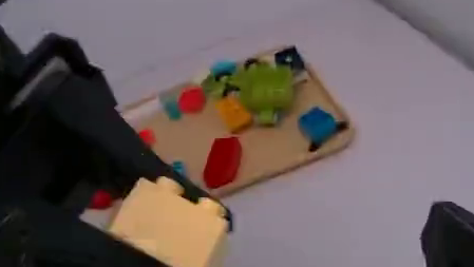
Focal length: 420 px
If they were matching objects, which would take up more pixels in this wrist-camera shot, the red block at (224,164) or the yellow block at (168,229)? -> The yellow block.
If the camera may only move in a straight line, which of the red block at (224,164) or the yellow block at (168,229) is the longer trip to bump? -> The red block.
